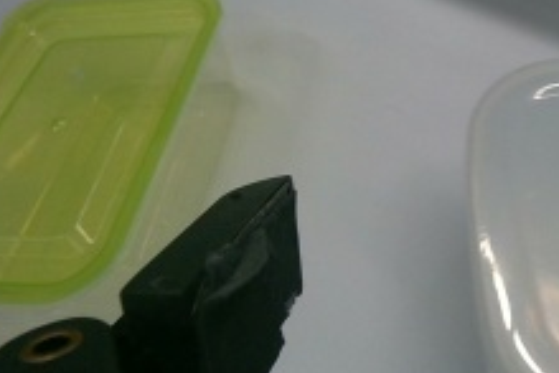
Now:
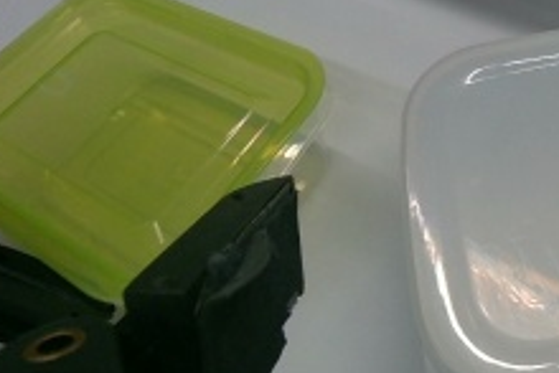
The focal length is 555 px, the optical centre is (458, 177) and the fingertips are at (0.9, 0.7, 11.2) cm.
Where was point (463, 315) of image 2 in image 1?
[533, 337]
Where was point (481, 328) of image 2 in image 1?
[553, 351]
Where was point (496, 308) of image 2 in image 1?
out of view
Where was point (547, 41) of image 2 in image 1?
out of view
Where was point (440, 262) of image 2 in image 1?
[508, 280]
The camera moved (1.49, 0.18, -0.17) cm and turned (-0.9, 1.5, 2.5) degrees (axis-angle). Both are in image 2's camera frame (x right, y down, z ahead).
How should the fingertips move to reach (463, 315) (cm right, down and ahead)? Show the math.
In image 1: (533, 337)
Lens distortion: small
Corrected for the turn = (533, 337) rotated by (0.9, -1.5, -2.5) degrees = (525, 324)
Shift in x = 525 − 463 = 62 px
Pixels from centre = 525 − 458 = 67 px
Depth = (focal length × move right − pixels from centre × move ahead) ÷ shift = (555 × 1.49 − 67 × (-0.17)) ÷ 62 = (826.95 − (-11.39)) ÷ 62 = 838.34 ÷ 62 = 13.5 cm
Right of the camera = (x − centre x) × depth ÷ focal length = (463 − 458) × 13.5 ÷ 555 = 0.1 cm
Down from the camera = (y − centre y) × depth ÷ focal length = (315 − 177) × 13.5 ÷ 555 = 3.4 cm
From the fingertips = (right, down, depth) − fingertips = (0.1, 3.4, 13.5) − (0.9, 0.7, 11.2) = (-0.8, 2.7, 2.3) cm
If I closed now, would that point be between the fingertips? no
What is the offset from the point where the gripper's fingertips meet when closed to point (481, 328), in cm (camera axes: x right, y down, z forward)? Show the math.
In image 1: (553, 351)
Lens distortion: small
Corrected for the turn = (553, 351) rotated by (0.9, -1.5, -2.5) degrees = (545, 337)
Shift in x = 545 − 481 = 64 px
Pixels from centre = 545 − 458 = 87 px
Depth = (focal length × move right − pixels from centre × move ahead) ÷ shift = (555 × 1.49 − 87 × (-0.17)) ÷ 64 = (826.95 − (-14.79)) ÷ 64 = 841.74 ÷ 64 = 13.2 cm
Right of the camera = (x − centre x) × depth ÷ focal length = (481 − 458) × 13.2 ÷ 555 = 0.5 cm
Down from the camera = (y − centre y) × depth ÷ focal length = (328 − 177) × 13.2 ÷ 555 = 3.6 cm
From the fingertips = (right, down, depth) − fingertips = (0.5, 3.6, 13.2) − (0.9, 0.7, 11.2) = (-0.4, 2.9, 2.0) cm
If I closed now, would that point be between the fingertips? no
